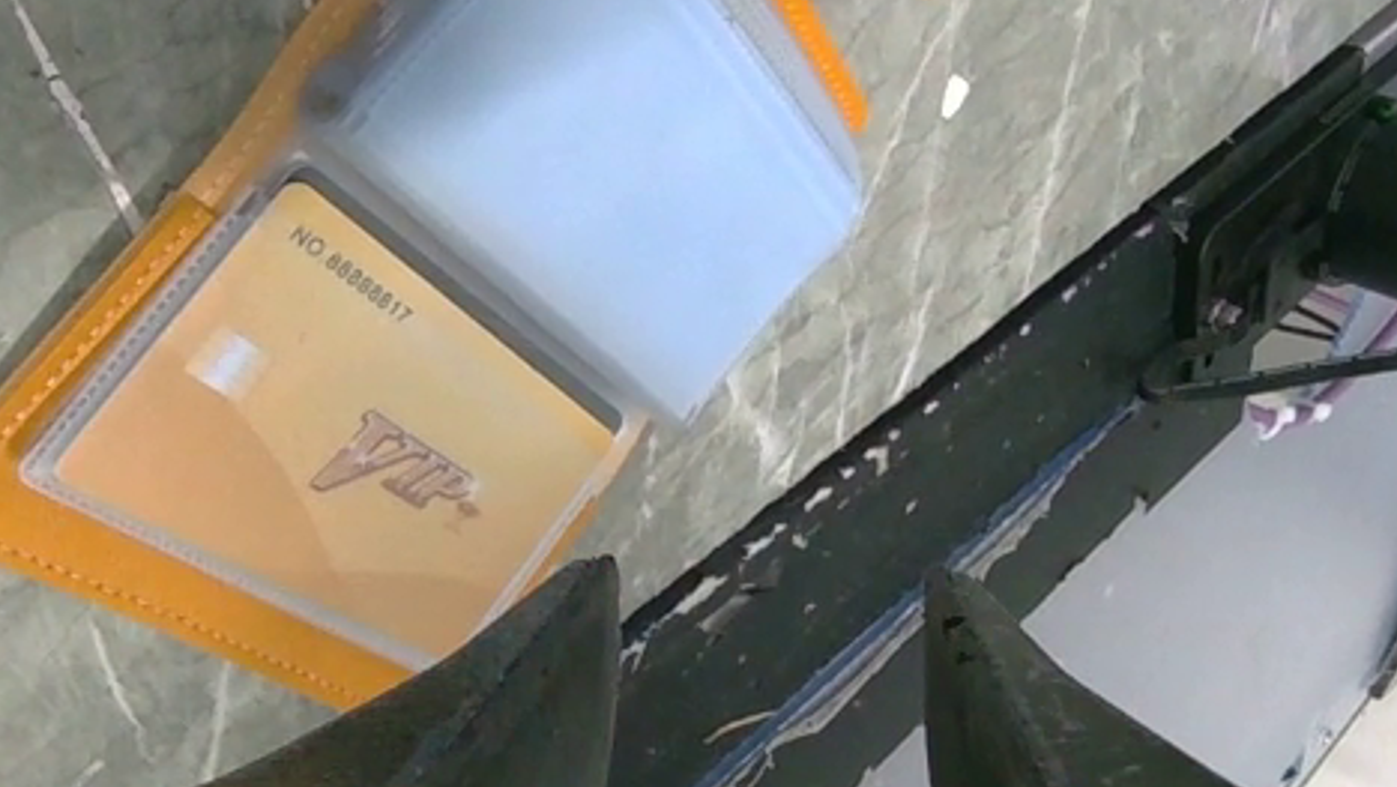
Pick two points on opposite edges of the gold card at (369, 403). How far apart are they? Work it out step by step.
Actual size: about 5.7 cm
Endpoints: (230, 579), (453, 299)
Size in pixels = sqrt((453 - 230)^2 + (579 - 299)^2) = 358 px
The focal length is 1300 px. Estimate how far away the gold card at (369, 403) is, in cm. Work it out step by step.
Depth = focal length * actual size / size in pixels = 1300 * 5.7 / 358 = 20.7 cm
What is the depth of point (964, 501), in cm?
38.0
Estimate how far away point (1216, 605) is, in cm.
57.8
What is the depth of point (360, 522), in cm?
21.7
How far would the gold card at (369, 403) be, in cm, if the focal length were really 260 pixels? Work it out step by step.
Depth = focal length * actual size / size in pixels = 260 * 5.7 / 358 = 4.1 cm
